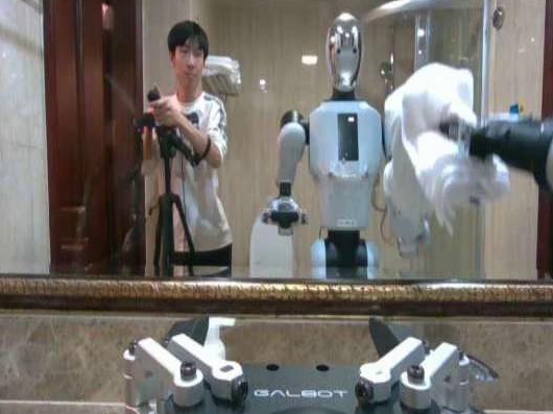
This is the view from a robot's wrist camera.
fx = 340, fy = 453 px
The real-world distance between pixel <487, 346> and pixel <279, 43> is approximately 2.55 meters.
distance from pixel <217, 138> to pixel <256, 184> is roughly 1.23 meters
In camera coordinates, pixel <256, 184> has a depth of 2.73 meters.
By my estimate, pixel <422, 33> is 2.21 meters from the camera.
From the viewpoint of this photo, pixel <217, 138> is 1.50 meters away.
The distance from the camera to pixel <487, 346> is 0.57 meters.
